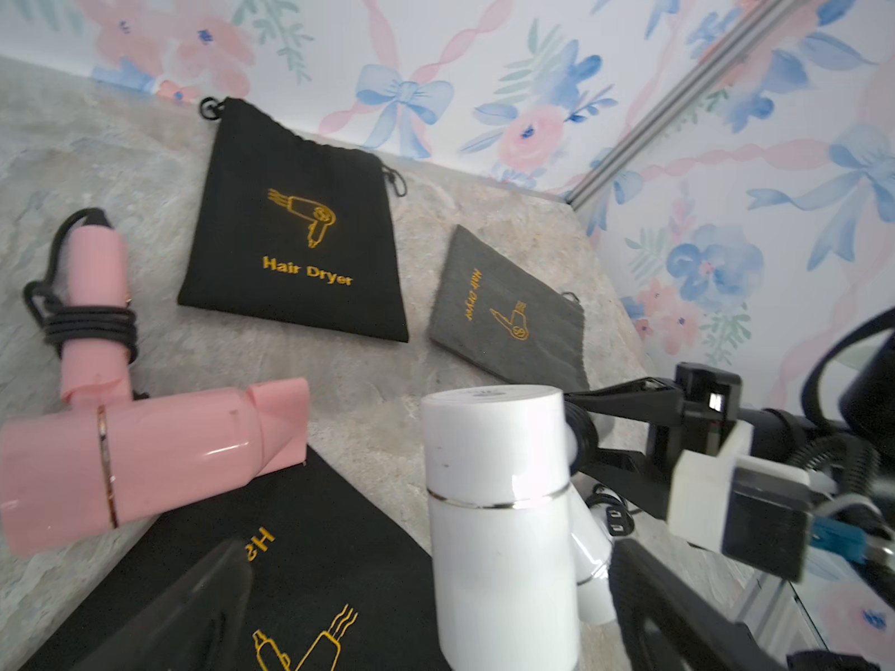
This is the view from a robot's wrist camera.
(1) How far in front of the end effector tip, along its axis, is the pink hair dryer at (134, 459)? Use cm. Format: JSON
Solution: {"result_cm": 9.3}
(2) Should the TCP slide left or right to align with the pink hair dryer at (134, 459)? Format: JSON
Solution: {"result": "left"}
